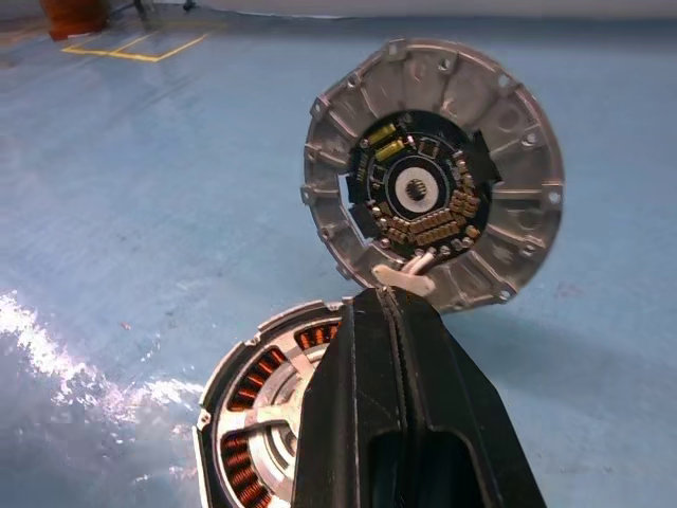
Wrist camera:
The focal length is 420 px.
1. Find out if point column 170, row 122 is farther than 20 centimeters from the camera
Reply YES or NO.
YES.
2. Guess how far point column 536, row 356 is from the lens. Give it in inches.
~7.0 inches.
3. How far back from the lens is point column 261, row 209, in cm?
~29.4 centimeters.
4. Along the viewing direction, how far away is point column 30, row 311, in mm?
~257 millimeters.
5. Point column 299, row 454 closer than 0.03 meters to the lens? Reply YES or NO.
NO.
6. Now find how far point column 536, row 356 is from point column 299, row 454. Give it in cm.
~15.0 centimeters.
